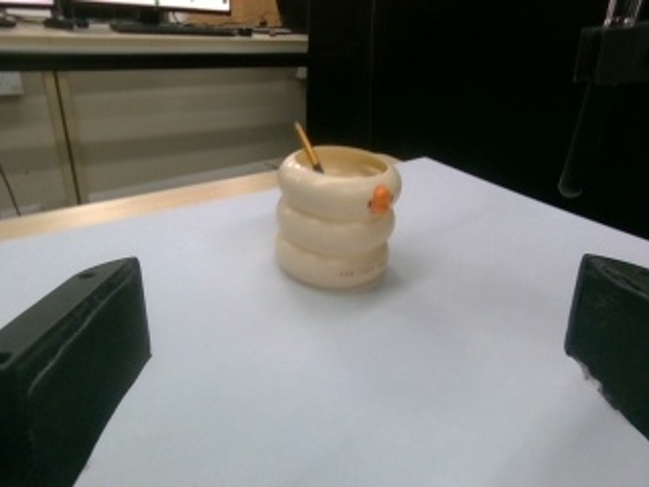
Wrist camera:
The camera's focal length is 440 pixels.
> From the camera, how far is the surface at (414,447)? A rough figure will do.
24 cm
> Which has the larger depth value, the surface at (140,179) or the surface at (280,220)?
The surface at (140,179)
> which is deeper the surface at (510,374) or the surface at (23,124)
The surface at (23,124)
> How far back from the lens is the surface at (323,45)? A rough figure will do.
140 cm
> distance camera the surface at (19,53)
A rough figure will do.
89 cm
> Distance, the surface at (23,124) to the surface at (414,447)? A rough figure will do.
147 cm
